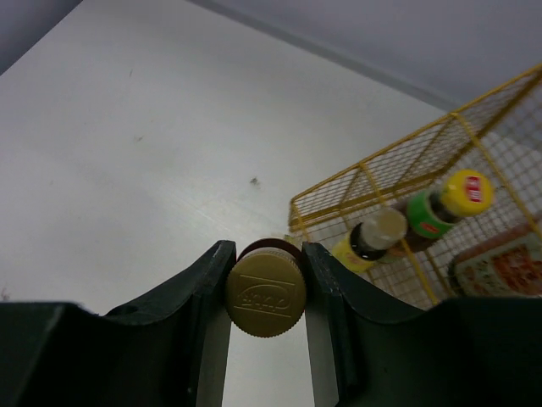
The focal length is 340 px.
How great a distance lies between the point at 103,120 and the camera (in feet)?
1.711

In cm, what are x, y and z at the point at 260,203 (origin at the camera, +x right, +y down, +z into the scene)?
(-1.1, 0.1, 46.6)

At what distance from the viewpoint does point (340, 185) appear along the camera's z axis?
0.473 m

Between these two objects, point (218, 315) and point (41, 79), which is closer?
point (218, 315)

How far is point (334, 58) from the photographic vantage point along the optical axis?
576 millimetres

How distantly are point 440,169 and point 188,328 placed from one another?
44.2 centimetres

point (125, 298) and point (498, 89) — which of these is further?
point (125, 298)

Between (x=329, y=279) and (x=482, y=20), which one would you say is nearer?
(x=329, y=279)

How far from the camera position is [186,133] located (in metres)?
0.511

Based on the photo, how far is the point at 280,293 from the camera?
0.104m

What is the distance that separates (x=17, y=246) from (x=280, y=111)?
41.9cm

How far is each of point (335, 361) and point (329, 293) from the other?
0.055ft

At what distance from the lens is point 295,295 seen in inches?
4.10

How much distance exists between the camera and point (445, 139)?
1.106 feet

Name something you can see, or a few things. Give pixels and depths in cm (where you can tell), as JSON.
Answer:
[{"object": "yellow wire basket", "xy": [366, 172]}, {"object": "green label", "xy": [423, 215], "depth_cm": 26.6}, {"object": "yellow label", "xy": [351, 256], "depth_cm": 30.8}, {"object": "dark condiment bottle", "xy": [265, 294], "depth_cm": 10.4}]

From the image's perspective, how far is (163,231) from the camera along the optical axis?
0.452m

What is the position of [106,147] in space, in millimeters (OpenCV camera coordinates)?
(-245, -82, 503)

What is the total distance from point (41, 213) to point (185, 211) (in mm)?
204
